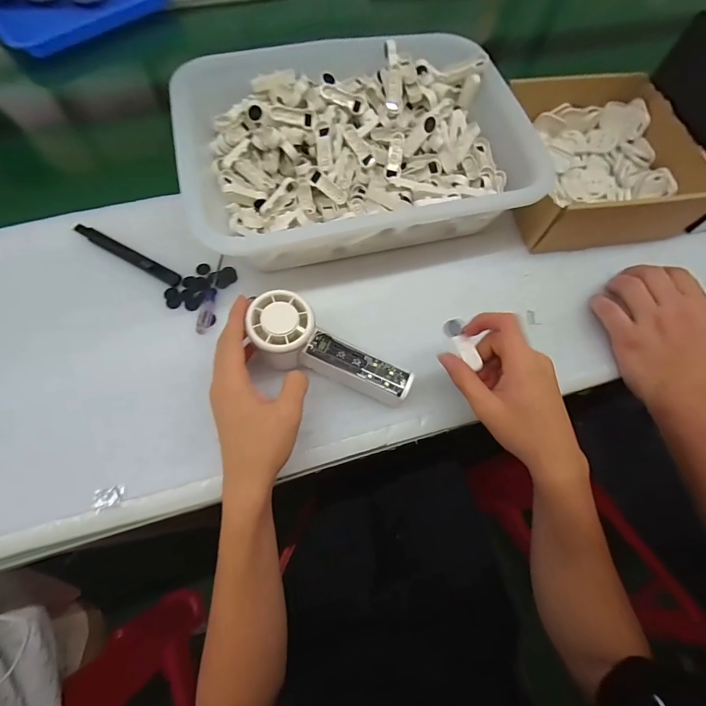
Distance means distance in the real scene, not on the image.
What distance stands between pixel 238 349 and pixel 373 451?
150 mm

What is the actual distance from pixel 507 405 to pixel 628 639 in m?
0.22

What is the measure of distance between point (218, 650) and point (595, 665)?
1.000 feet

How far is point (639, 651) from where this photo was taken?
11.86 inches

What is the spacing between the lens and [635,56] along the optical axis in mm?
848

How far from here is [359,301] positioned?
41.2 cm

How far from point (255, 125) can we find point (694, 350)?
19.37 inches

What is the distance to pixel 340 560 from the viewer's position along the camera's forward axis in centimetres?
42.3

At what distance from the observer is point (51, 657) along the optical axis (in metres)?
0.47

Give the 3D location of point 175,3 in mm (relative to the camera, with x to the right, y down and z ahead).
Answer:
(-278, -547, 583)

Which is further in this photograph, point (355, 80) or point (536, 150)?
point (355, 80)

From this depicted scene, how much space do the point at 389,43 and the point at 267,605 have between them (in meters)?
0.57

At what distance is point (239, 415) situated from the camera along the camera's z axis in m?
0.28

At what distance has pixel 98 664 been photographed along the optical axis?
481 mm

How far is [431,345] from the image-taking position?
0.39m

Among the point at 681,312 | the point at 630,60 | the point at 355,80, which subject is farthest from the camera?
the point at 630,60

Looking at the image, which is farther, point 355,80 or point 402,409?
point 355,80

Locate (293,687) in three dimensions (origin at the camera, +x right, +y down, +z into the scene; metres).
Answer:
(-0.056, 0.314, 0.351)

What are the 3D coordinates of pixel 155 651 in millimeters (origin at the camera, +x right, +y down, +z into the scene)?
(-280, 423, 528)

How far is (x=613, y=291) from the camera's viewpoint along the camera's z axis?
383 mm

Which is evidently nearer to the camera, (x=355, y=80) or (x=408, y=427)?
(x=408, y=427)

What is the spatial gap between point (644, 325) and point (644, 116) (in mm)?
289

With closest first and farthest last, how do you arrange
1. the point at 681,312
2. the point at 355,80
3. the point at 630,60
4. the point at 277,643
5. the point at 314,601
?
the point at 277,643
the point at 681,312
the point at 314,601
the point at 355,80
the point at 630,60
